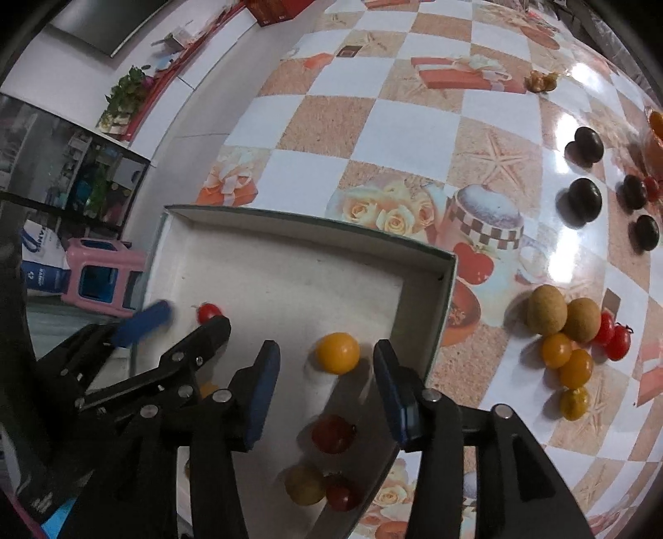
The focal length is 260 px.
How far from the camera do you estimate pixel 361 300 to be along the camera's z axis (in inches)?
5.69

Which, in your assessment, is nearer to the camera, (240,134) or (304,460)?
(304,460)

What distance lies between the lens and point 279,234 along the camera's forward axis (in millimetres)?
164

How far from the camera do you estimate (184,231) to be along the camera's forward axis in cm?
19.9

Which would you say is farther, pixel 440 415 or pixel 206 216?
pixel 206 216

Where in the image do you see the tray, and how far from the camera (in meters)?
(449, 282), 0.100 meters

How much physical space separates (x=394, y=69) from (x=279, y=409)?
0.927ft

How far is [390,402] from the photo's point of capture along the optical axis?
0.083m

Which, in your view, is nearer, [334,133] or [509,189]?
[509,189]

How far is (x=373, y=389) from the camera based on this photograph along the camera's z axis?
0.134m

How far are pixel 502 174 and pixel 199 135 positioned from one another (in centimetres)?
149.4

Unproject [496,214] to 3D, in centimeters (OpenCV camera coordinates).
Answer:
(10.3, -4.1, 12.4)

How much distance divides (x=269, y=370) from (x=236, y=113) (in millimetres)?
1380

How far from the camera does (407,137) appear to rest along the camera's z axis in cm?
14.8

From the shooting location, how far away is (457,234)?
13.2cm

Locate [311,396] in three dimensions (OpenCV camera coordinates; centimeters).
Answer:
(-0.8, 6.9, 14.5)

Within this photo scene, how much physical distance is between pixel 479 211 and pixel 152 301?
0.835ft

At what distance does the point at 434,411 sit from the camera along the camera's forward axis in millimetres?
68

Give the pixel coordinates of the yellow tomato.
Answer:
(337, 353)
